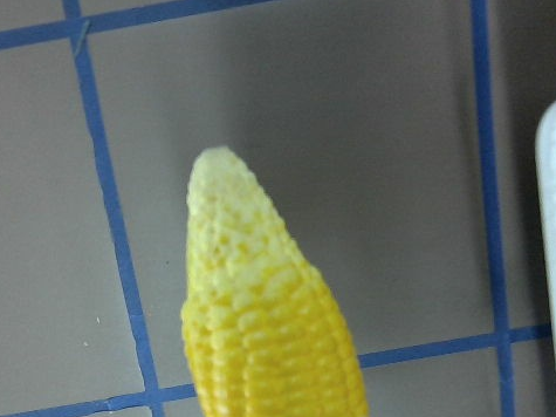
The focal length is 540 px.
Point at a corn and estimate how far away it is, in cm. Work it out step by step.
Pixel: (268, 343)
Edge pixels: (193, 379), (349, 333)
Apparent size = √((349 - 193)² + (379 - 333)²) = 163 px
True size ≈ 4.2 cm
Depth = focal length · true size / apparent size = 540 · 4.2 / 163 = 13.9 cm
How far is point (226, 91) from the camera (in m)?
0.340
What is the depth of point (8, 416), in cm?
38.6
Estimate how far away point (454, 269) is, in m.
0.363
